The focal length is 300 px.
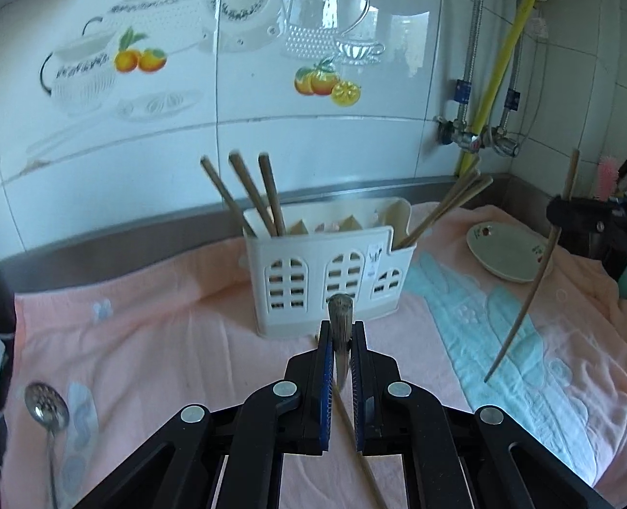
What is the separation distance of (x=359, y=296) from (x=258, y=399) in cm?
28.1

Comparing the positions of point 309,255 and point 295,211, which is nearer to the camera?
point 309,255

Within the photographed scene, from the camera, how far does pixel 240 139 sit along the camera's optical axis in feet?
1.169

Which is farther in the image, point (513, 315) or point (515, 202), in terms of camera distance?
point (515, 202)

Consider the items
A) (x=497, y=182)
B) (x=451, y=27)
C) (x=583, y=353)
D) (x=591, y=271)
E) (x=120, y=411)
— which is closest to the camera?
(x=120, y=411)

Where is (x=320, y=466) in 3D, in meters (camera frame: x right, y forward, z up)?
(0.002, 0.226, -0.195)

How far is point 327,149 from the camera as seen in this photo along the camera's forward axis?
0.412m

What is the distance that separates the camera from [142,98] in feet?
0.896

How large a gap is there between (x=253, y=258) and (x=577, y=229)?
26.8 cm

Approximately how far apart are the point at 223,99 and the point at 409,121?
0.292m

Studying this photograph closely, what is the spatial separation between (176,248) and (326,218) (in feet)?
0.670

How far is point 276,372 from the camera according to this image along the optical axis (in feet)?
1.026

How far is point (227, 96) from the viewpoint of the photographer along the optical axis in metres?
0.316

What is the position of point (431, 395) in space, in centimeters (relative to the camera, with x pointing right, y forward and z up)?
(3.3, 7.3, -4.0)

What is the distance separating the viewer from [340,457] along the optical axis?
0.764 ft

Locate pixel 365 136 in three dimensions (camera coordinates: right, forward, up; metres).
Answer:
(0.077, 0.423, 0.179)

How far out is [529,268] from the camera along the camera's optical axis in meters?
0.455

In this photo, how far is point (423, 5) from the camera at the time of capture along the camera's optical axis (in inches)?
12.33

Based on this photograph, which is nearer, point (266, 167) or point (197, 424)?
point (197, 424)

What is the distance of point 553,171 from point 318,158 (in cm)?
53.6

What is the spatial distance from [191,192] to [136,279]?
14.1 centimetres

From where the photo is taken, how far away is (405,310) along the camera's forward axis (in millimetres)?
396

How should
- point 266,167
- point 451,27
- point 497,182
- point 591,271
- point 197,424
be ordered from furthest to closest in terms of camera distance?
point 497,182 > point 591,271 > point 451,27 > point 266,167 > point 197,424
